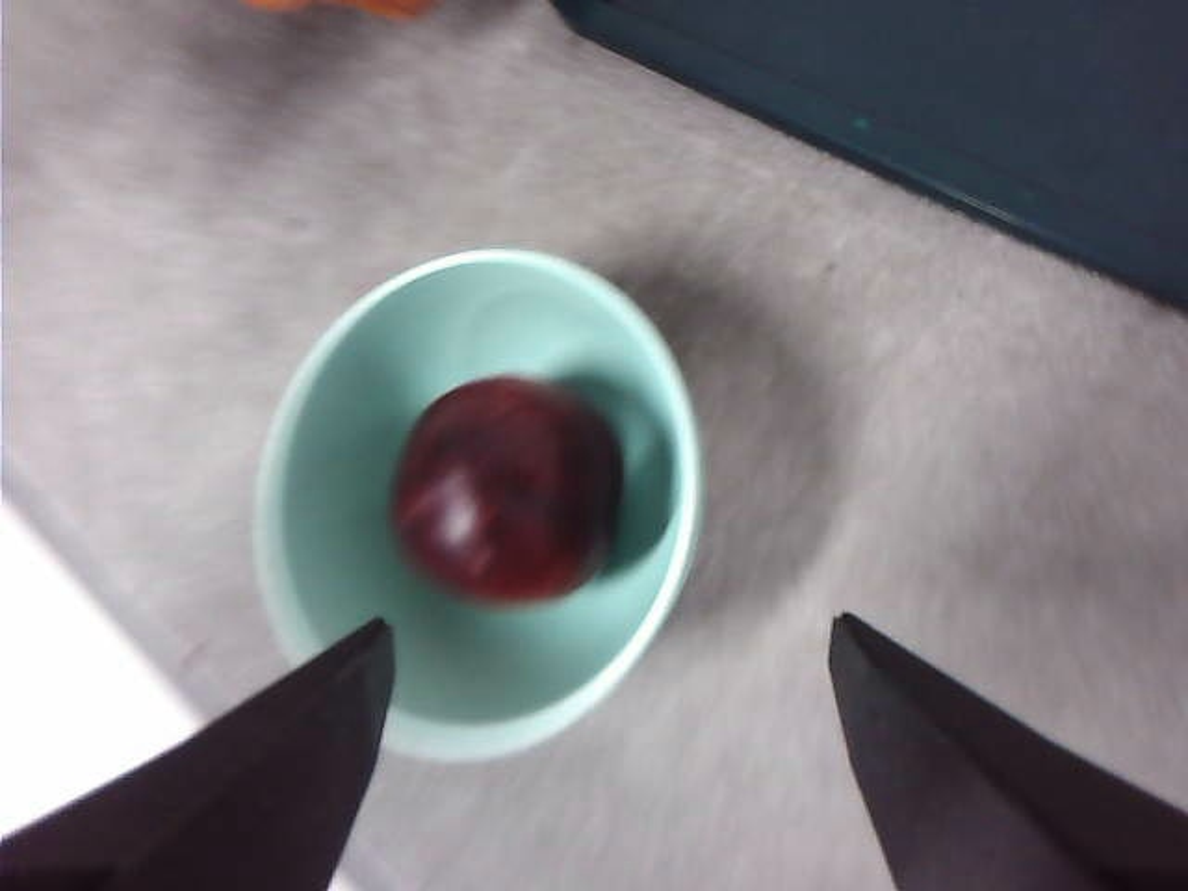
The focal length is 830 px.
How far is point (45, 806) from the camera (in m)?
0.313
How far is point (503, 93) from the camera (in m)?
0.286
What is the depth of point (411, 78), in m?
0.302
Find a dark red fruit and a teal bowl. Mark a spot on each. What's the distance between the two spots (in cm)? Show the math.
Dark red fruit: at (509, 481), depth ≈ 20.0 cm
Teal bowl: at (492, 678), depth ≈ 21.6 cm
Offset across the image ≈ 5.2 cm
Depth offset = 21.6 − 20.0 = 1.6 cm
Total distance = √(offset across the image² + depth offset²) = √(5.2² + 1.6²) = 5.4 cm
